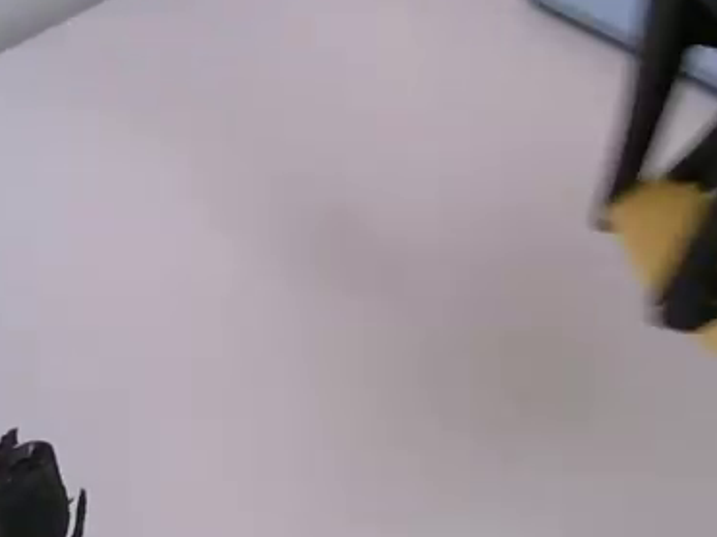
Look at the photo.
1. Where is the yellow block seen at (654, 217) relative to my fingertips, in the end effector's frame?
0.063 metres right / 0.021 metres down / 0.116 metres forward
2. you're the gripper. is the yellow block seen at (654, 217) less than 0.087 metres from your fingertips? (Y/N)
N
